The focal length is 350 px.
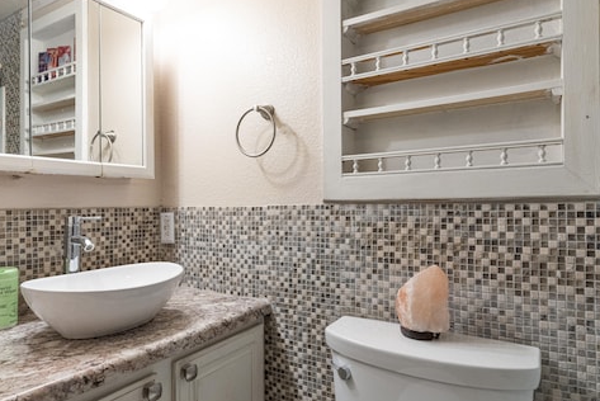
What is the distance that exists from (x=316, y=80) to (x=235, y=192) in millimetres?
522

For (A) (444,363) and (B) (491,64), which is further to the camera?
(B) (491,64)

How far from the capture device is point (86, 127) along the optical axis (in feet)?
4.25

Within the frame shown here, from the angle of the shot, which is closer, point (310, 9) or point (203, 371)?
point (203, 371)

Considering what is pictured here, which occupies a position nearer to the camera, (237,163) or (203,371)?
(203,371)

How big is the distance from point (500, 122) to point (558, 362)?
2.09 ft

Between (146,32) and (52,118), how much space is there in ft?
1.85

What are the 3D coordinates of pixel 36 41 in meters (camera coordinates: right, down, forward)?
(-0.88, -0.53, 1.16)

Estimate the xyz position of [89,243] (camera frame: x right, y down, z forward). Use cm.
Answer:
(-72, 15, 118)

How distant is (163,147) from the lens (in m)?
1.61

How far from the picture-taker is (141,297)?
908mm

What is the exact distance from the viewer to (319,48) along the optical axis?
1.21 m

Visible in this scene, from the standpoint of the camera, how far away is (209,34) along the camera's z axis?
1.47 meters

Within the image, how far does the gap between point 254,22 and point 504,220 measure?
3.66 feet

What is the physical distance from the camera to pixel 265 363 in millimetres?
1268

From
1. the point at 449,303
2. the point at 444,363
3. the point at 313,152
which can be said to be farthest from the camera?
the point at 313,152

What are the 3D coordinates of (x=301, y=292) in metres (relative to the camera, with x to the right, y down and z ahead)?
(0.00, 0.32, 1.21)

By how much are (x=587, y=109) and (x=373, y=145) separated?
0.55m

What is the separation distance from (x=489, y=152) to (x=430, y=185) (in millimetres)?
179

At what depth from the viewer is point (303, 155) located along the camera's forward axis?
1.24 meters

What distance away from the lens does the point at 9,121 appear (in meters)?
1.08

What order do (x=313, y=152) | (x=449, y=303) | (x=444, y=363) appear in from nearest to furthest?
(x=444, y=363) → (x=449, y=303) → (x=313, y=152)

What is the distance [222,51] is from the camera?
1432 mm
